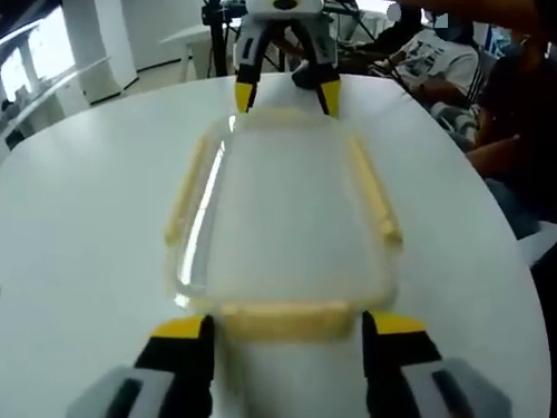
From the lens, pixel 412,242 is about 14.8 centimetres away.
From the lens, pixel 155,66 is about 343.3 centimetres away.
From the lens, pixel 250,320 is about 12.1 centimetres away.
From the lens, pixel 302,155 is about 21.4 centimetres away.
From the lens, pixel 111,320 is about 11.6 centimetres away.
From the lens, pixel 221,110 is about 28.6 centimetres away.
